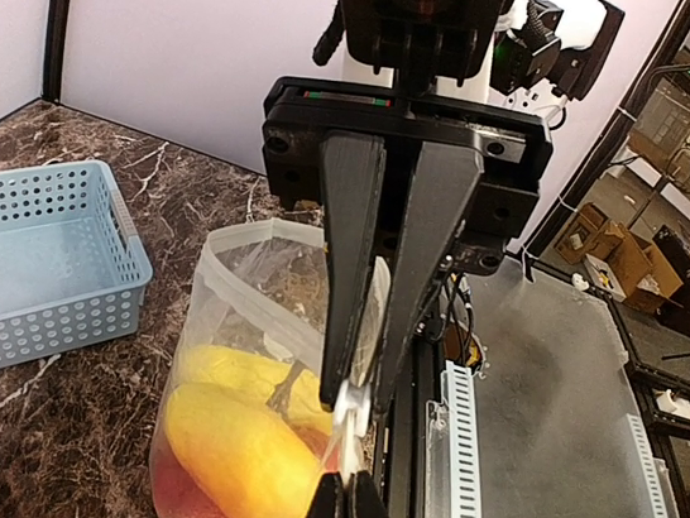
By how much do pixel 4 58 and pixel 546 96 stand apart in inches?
32.55

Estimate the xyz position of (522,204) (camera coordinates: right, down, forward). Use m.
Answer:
(0.062, -0.019, 0.143)

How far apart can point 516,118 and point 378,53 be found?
0.196 feet

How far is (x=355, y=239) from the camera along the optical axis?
120 millimetres

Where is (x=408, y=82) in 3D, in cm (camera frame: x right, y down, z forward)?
(2.1, -5.7, 13.3)

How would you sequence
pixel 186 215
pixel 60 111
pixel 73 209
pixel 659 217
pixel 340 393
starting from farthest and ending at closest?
pixel 659 217
pixel 60 111
pixel 186 215
pixel 73 209
pixel 340 393

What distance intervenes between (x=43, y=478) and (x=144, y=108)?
2.167 feet

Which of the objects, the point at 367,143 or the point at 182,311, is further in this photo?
the point at 182,311

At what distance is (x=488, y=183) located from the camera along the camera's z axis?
0.141 m

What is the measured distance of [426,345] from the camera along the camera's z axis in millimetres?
543

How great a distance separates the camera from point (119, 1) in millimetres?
601

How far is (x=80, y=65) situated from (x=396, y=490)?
2.872 ft

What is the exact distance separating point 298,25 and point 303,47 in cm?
3.6

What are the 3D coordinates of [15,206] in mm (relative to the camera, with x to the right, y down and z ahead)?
(-382, -61, 401)

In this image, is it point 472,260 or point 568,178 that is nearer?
point 472,260

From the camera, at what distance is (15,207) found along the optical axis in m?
0.401

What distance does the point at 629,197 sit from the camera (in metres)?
3.571

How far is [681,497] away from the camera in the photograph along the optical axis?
48.1cm

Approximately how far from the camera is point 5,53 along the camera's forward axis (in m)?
0.524

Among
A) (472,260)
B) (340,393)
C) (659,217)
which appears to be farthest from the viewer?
(659,217)

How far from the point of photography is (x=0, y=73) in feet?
1.753

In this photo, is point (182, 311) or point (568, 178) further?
point (568, 178)

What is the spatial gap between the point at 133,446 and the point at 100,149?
482mm
